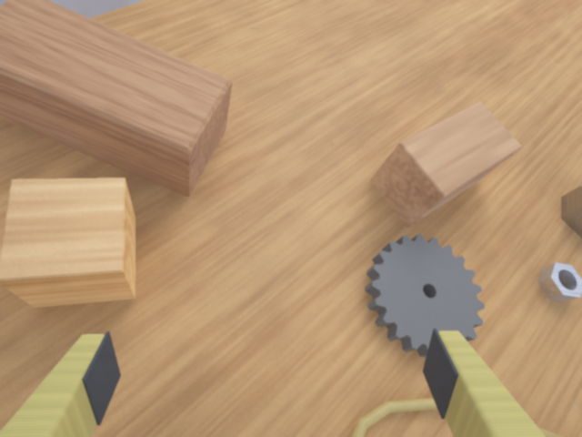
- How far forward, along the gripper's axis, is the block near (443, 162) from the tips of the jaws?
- Around 8.1cm to go.
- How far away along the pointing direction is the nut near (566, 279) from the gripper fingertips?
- The nut near (566, 279): 7.5cm.
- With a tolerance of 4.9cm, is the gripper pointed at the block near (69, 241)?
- no
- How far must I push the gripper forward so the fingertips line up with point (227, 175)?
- Around 9.1cm forward.
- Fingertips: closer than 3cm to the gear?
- no
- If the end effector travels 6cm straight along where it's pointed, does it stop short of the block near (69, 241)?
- no
